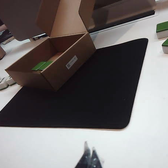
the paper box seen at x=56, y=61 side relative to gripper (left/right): left
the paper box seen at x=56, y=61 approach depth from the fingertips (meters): 0.307
